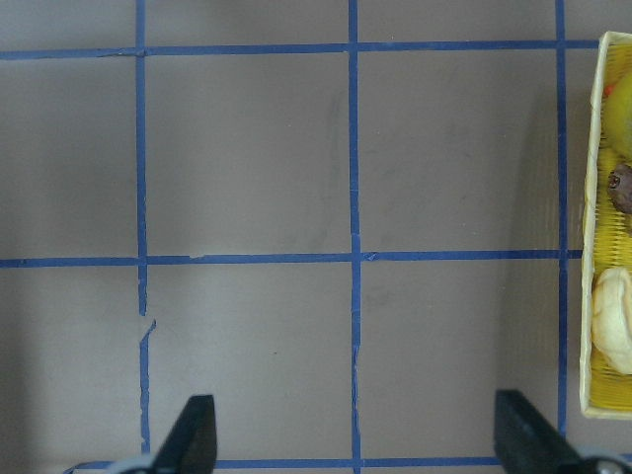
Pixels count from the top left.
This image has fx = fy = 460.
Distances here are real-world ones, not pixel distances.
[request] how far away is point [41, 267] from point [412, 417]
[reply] Just about 45.4 cm.
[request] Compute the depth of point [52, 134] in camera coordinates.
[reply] It's roughly 51.4 cm from the lens.
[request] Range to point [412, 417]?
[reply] Roughly 52.2 cm from the viewpoint.
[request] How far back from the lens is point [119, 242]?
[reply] Roughly 51.7 cm from the viewpoint.
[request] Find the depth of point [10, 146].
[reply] About 51.5 cm from the camera.
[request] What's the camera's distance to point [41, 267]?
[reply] About 51.8 cm from the camera.
